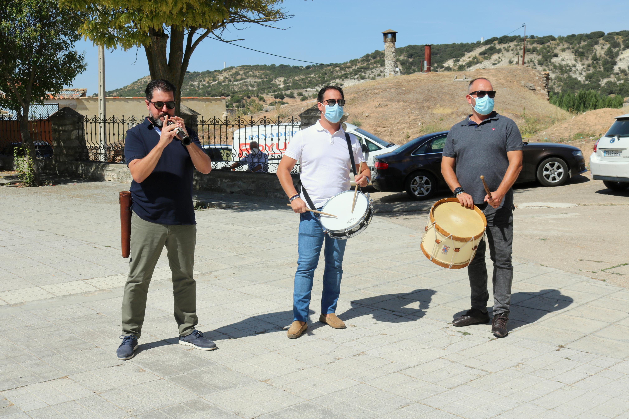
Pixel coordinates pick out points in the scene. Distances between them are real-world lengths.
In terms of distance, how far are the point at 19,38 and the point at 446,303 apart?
1502cm

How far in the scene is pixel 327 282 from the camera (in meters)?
5.24

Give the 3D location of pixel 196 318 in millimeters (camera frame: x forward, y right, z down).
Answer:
(4773, -934, 861)

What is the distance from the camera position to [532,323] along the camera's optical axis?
528 cm

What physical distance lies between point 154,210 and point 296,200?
110 cm

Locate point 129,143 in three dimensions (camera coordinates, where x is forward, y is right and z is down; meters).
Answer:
(4.29, -1.32, -0.47)

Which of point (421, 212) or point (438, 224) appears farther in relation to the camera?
point (421, 212)

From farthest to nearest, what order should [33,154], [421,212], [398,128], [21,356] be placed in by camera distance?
[398,128]
[33,154]
[421,212]
[21,356]

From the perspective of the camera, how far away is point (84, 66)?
18234mm

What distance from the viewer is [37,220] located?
1097cm

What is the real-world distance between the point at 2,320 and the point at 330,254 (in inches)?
118

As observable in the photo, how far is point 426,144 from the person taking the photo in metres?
14.4

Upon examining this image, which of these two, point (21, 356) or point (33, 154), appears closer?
point (21, 356)

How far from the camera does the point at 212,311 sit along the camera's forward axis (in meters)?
5.73

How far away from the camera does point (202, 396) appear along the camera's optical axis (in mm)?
3771

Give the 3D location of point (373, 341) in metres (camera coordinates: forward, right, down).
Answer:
(4.88, 0.48, 1.07)

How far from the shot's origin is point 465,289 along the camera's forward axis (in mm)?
6410

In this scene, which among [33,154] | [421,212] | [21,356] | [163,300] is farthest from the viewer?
[33,154]

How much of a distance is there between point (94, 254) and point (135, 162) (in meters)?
4.51

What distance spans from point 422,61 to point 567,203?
39.8 metres

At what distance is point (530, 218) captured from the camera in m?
10.8

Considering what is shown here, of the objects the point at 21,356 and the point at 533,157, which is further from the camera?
the point at 533,157

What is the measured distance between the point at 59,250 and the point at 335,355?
5432 millimetres
